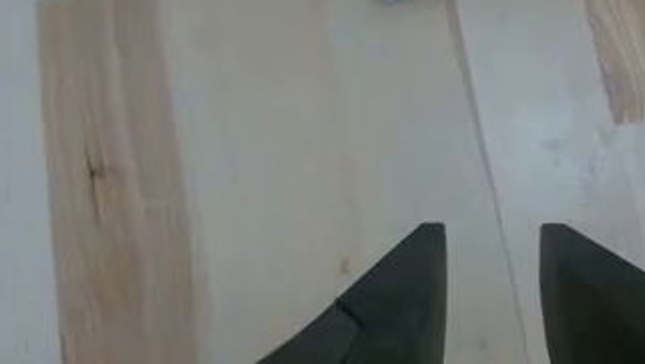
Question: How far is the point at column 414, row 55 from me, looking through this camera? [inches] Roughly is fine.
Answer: ~8 in

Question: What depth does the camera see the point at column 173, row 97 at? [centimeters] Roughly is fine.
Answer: ~21 cm

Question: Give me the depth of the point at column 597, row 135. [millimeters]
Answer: ~201 mm

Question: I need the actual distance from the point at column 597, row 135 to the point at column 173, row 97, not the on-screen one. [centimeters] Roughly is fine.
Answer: ~14 cm

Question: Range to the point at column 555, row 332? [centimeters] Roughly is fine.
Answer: ~9 cm

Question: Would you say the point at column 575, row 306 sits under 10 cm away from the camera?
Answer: yes

